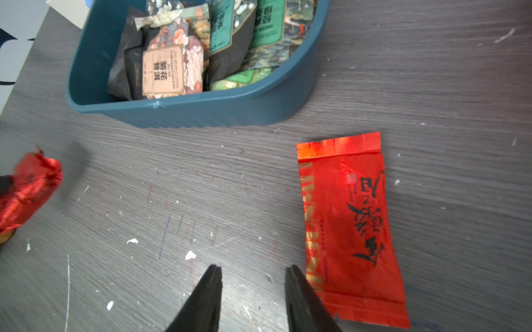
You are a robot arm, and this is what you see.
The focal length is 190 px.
what's the in-plane offset to the shallow teal plastic storage box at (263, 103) from the tool tip's line
(Unit: mm)
Answer: right by 3 millimetres; up by 69 millimetres
The red tea bag at (353, 274): how far above or below the gripper axis, as the wrist camera sees it in mm?
Answer: down by 16 millimetres
The shallow teal plastic storage box — how far ahead of the fingertips along the approach axis in mm?
Answer: 59 millimetres
Please estimate how far the red tea bag at (353, 274) lies ahead of the gripper tips along its pointing axis. (Unit: mm)
Answer: 11 millimetres
So is the red tea bag at (353, 274) left of the fingers, or right of them?
Answer: right
